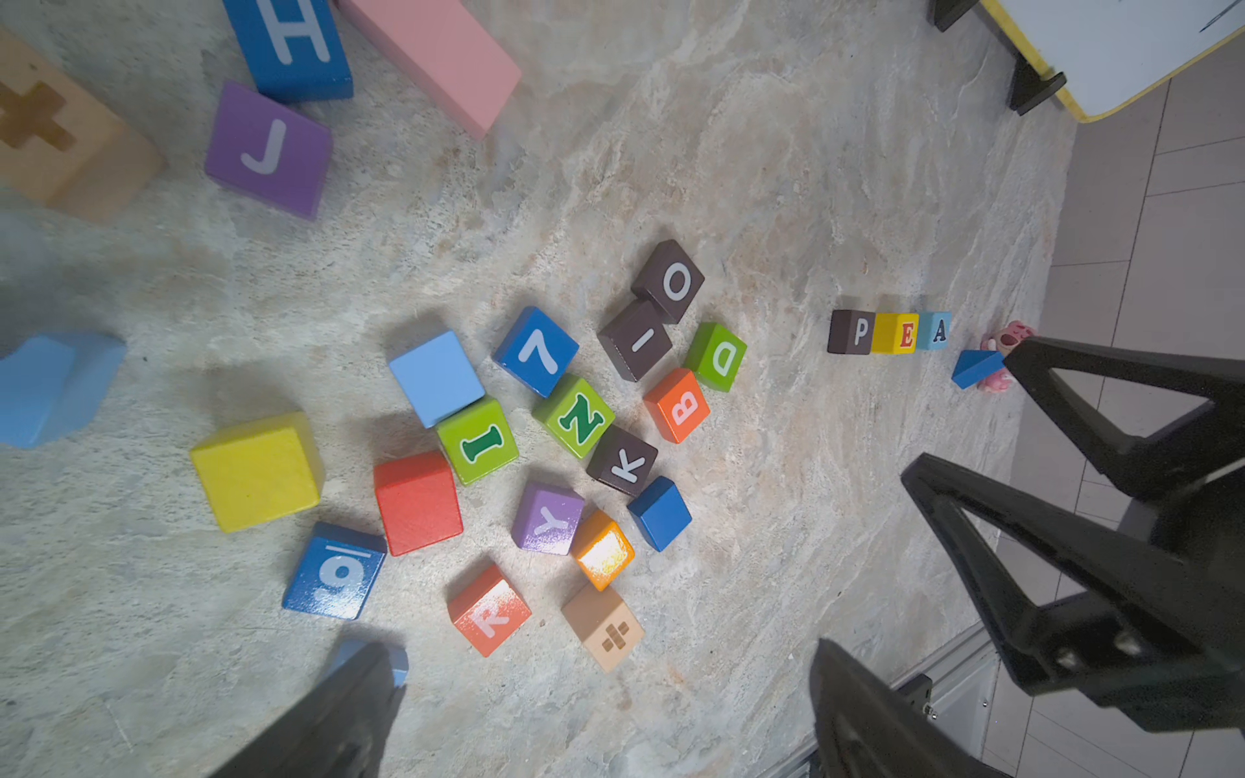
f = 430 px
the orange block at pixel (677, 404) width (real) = 1.3 inches
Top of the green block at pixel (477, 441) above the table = 0.8 inches
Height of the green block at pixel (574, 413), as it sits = 0.8 inches
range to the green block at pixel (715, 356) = 9.9 inches
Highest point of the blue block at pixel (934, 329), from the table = 0.8 inches
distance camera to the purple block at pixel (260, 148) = 5.6 inches
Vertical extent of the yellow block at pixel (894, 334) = 0.8 inches
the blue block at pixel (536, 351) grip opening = 1.2 inches
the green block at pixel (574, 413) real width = 1.2 inches
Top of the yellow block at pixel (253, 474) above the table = 1.1 inches
